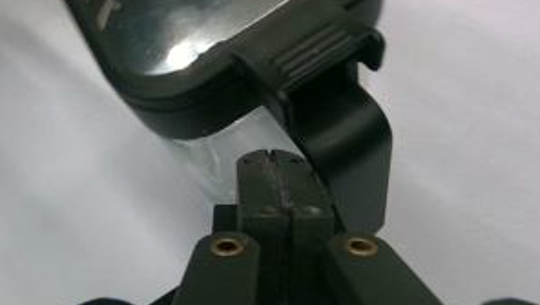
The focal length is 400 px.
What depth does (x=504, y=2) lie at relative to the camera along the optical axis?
0.603ft

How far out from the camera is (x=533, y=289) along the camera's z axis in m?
0.132

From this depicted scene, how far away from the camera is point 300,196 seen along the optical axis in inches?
3.20

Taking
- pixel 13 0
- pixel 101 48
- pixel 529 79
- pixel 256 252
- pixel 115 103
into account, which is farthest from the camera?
pixel 13 0

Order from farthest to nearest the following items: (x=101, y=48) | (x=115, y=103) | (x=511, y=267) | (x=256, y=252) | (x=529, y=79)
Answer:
(x=115, y=103) → (x=529, y=79) → (x=511, y=267) → (x=101, y=48) → (x=256, y=252)

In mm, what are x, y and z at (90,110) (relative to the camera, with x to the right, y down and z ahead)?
(-92, -21, 195)

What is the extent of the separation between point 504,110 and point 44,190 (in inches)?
7.90

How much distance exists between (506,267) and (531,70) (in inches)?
3.21

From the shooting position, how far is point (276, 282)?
0.077 m

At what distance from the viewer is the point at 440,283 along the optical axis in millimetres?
137

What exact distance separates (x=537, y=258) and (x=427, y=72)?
0.082m

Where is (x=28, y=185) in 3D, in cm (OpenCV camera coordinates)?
(-11.7, 1.6, 18.1)

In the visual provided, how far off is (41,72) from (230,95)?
17.2 cm

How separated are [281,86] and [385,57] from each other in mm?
114

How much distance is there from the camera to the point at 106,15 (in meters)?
0.102

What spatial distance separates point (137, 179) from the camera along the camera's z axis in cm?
17.3

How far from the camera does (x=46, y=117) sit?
7.81 inches

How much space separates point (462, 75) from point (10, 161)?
0.704ft

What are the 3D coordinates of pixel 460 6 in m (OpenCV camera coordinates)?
(0.085, -0.066, 0.187)

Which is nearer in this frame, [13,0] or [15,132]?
[15,132]

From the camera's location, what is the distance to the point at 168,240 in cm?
15.8

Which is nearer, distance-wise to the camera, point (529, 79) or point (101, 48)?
point (101, 48)

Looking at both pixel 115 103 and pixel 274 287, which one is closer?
pixel 274 287
